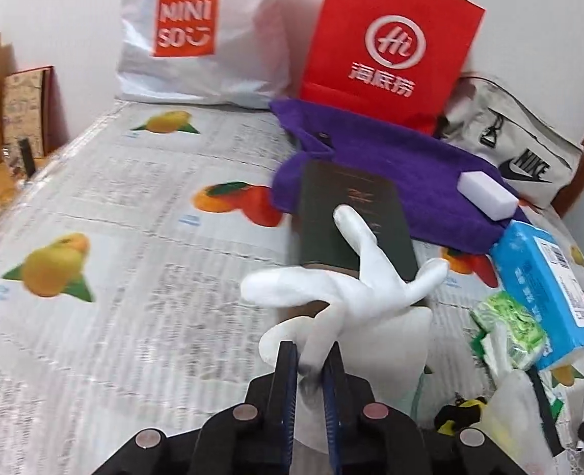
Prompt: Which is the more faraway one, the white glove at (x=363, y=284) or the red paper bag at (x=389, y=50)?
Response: red paper bag

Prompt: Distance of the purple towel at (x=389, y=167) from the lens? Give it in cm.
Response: 39.0

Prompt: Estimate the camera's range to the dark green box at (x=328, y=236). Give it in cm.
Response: 18.1

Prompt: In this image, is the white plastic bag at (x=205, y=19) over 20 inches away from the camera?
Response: no

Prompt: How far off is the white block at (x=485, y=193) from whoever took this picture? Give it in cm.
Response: 35.6

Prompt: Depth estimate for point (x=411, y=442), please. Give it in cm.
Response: 5.8

